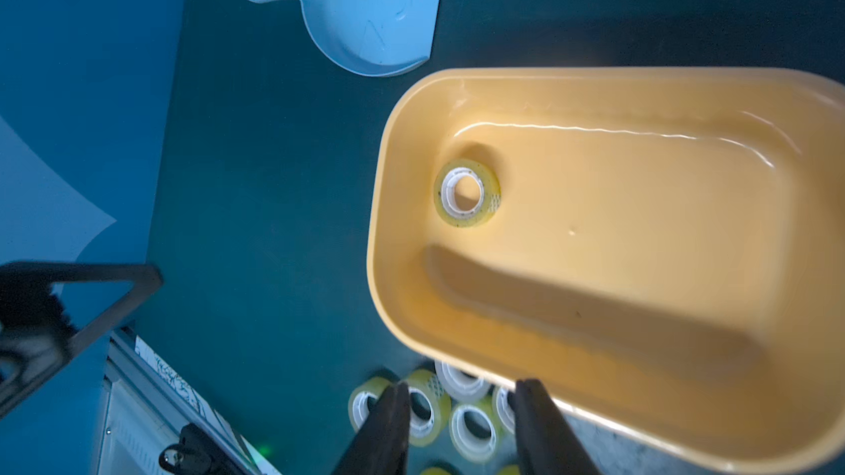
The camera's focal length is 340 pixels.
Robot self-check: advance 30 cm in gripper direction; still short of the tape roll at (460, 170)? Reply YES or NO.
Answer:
NO
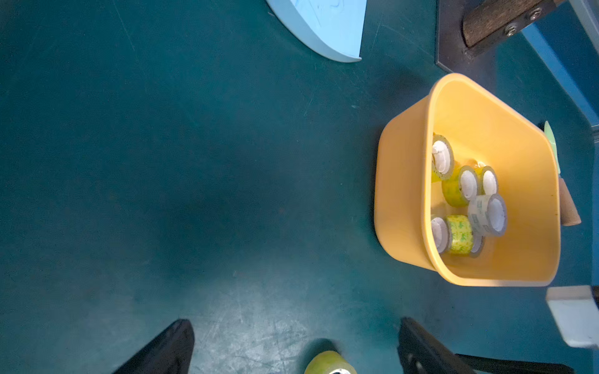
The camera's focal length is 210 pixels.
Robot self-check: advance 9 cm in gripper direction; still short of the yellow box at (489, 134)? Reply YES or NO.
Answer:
YES
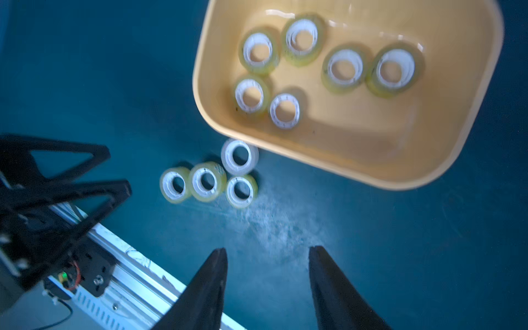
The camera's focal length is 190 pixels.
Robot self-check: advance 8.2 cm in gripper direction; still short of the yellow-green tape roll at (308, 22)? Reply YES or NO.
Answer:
YES
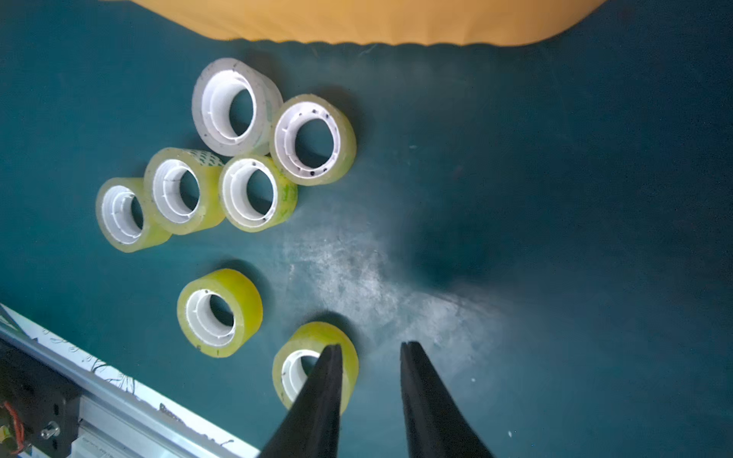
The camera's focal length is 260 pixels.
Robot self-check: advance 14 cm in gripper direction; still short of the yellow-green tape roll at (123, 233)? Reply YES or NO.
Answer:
NO
